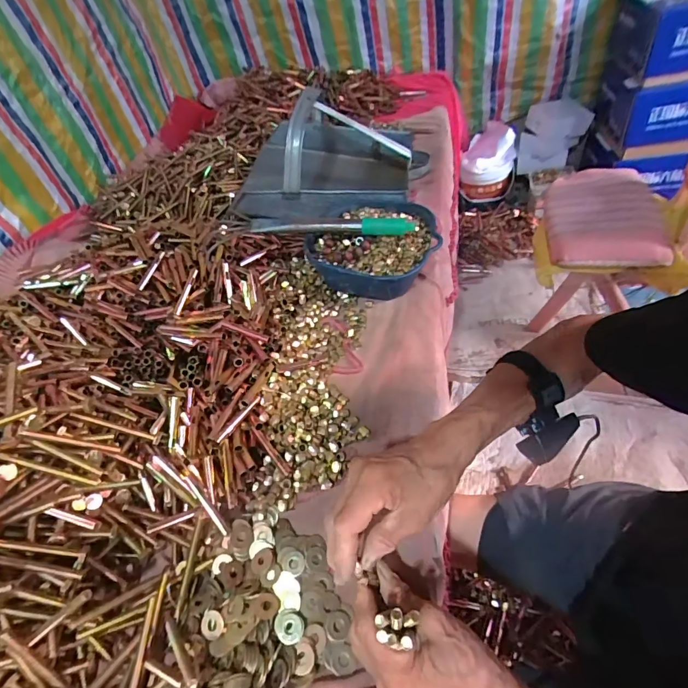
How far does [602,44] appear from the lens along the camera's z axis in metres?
1.516

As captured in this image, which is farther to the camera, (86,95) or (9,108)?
(86,95)

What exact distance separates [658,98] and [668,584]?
1443mm

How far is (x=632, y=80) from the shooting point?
1.289 metres

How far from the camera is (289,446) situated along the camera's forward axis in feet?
1.707

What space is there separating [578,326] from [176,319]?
1.938ft

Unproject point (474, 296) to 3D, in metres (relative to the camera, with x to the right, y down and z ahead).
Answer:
(0.432, -0.159, 1.349)

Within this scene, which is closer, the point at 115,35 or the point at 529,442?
the point at 529,442

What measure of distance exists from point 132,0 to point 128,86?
10.19 inches

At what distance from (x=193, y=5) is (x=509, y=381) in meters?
1.575

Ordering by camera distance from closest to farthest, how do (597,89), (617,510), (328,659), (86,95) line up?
(328,659) < (617,510) < (86,95) < (597,89)

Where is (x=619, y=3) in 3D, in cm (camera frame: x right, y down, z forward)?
(96.7, -119.5, 143.0)

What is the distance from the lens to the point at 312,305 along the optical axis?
2.344 feet

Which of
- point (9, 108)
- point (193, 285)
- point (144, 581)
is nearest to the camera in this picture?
point (144, 581)

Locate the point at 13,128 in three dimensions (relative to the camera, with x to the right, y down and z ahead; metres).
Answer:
(-0.767, -0.499, 0.944)

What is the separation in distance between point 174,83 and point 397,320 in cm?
140.4

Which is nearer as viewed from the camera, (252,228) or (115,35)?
(252,228)

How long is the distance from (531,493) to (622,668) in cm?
20.6

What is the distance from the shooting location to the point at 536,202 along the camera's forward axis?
4.878ft

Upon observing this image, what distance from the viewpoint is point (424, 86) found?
1.462m

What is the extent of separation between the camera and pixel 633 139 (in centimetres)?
131.4

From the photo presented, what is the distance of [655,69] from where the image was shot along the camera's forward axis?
1236 millimetres

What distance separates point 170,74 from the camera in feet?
4.721
